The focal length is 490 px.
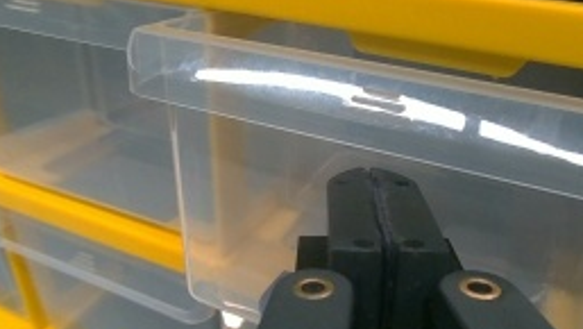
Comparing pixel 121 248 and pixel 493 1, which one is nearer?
pixel 493 1

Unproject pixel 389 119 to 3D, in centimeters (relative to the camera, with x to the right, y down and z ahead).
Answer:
(1.6, -0.7, 8.2)

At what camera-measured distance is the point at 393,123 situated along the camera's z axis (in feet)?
0.267

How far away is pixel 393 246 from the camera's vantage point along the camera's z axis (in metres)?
0.082

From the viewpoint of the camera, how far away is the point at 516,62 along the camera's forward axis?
0.342ft

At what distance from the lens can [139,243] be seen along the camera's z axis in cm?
18.8

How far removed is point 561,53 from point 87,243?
0.595ft

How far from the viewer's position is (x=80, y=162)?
0.196 m

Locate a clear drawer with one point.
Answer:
(438, 166)

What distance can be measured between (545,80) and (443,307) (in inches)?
2.61

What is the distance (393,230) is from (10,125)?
7.01 inches

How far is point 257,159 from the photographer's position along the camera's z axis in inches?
5.90

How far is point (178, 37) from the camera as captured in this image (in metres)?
0.117

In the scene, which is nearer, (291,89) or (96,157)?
(291,89)

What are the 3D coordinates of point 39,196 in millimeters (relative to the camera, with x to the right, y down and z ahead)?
(-103, 13, 211)

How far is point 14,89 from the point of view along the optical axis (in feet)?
0.642

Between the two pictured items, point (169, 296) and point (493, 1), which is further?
point (169, 296)

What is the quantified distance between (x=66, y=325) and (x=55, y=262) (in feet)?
0.214
